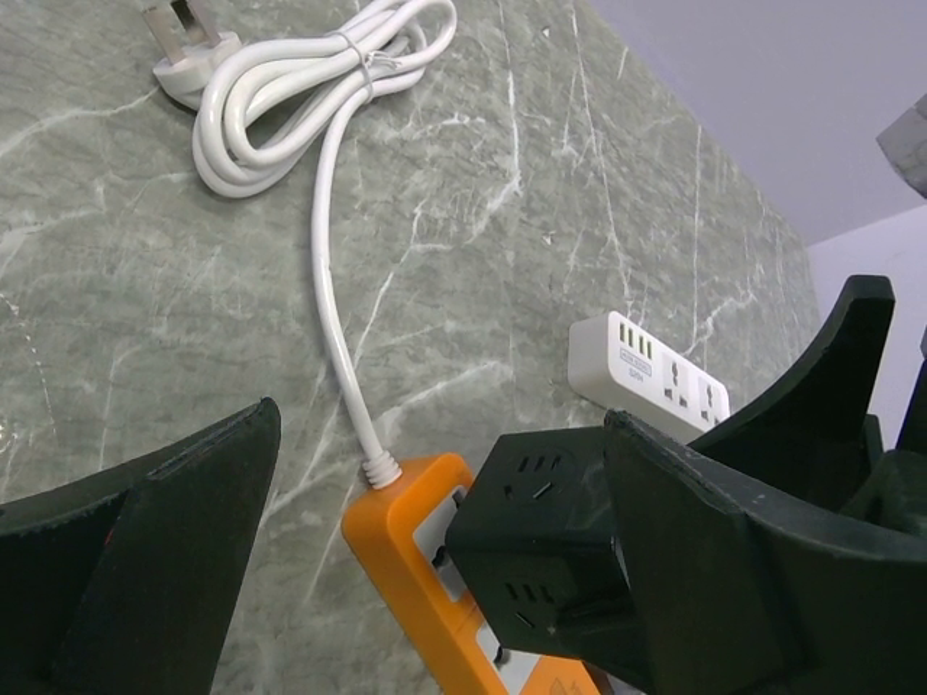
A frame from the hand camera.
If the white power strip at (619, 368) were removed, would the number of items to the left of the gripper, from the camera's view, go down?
No
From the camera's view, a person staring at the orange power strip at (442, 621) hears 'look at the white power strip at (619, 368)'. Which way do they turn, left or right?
Right
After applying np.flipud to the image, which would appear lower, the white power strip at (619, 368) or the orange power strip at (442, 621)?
The white power strip
